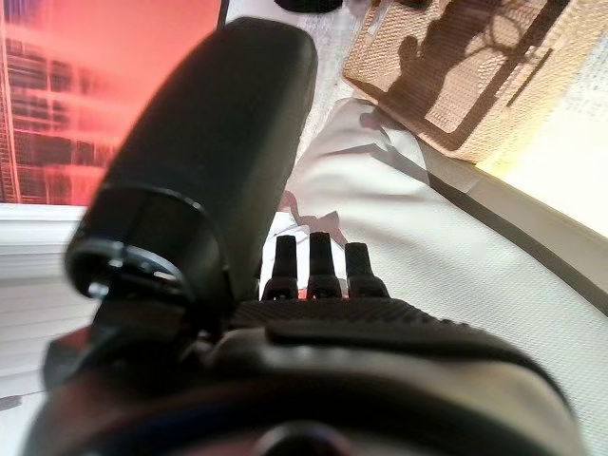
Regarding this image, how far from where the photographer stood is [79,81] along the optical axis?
1.296 metres

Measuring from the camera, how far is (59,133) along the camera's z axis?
1.368 m

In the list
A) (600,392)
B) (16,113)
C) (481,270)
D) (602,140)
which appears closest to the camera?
(600,392)

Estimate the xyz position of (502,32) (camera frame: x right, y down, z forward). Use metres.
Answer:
(0.362, -0.317, 0.465)

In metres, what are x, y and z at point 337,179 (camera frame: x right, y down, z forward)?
(0.099, -0.083, 0.500)

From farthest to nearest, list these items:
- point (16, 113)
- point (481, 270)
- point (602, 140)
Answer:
point (16, 113) → point (602, 140) → point (481, 270)

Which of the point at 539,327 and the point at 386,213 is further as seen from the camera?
the point at 386,213

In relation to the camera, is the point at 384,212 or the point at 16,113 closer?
the point at 384,212

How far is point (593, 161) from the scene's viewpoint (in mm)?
518

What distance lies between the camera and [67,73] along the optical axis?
1.253 m

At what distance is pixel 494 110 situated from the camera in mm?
449

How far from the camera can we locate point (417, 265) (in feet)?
1.212

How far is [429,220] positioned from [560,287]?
0.505ft

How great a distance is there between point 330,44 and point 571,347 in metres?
1.220

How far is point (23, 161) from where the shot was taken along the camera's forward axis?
4.397 feet

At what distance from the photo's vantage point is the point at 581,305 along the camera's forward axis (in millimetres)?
297

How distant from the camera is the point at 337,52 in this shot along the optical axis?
1120mm

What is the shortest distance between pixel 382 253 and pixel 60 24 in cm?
153.8

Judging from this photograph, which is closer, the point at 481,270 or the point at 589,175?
the point at 481,270

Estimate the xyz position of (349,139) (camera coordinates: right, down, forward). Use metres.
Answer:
(0.129, -0.166, 0.545)

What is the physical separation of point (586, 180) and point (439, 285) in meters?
0.444

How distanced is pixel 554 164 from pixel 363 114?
38.9cm

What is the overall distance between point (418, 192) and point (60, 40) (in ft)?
4.995
